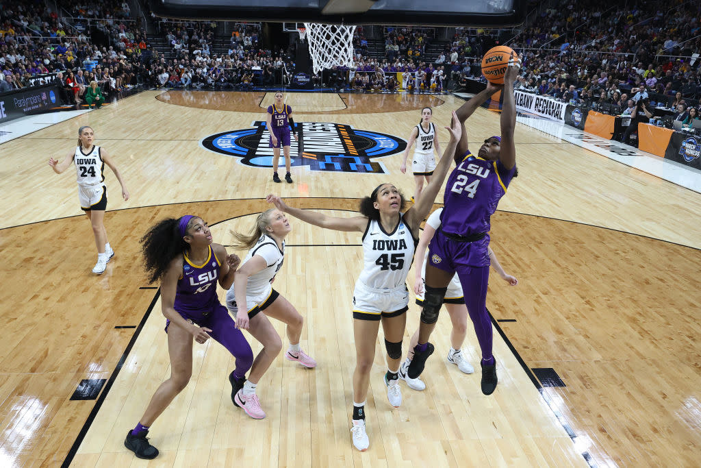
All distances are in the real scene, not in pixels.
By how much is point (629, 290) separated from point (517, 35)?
2467 centimetres

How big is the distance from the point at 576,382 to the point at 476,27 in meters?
3.32

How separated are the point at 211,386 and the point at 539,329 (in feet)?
10.4

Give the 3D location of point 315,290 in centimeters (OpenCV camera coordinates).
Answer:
(-40, 64, 589)

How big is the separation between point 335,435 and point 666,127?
1306cm

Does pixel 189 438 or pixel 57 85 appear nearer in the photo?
pixel 189 438

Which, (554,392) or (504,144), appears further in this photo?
(554,392)

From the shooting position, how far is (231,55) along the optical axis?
2689 centimetres

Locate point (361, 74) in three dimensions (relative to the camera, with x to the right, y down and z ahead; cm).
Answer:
(56, -787, 2580)

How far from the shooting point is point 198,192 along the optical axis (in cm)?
907

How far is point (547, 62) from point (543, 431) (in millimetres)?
22953

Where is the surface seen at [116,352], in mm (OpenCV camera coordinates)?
(-2072, 1046, 4621)

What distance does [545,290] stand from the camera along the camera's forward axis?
603 centimetres

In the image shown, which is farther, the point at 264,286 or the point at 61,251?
the point at 61,251

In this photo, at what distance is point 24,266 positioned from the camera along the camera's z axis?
6.23 meters

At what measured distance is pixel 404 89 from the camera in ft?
85.6

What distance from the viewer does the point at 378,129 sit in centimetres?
1514

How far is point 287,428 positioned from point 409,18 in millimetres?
2876

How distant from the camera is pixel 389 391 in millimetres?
4062

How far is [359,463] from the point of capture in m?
3.48

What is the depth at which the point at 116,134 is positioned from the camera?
44.8 ft

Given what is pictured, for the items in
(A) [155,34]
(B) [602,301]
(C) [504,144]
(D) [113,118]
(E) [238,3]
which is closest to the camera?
(E) [238,3]

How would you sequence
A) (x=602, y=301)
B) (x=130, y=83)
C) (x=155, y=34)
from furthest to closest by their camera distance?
(x=155, y=34), (x=130, y=83), (x=602, y=301)
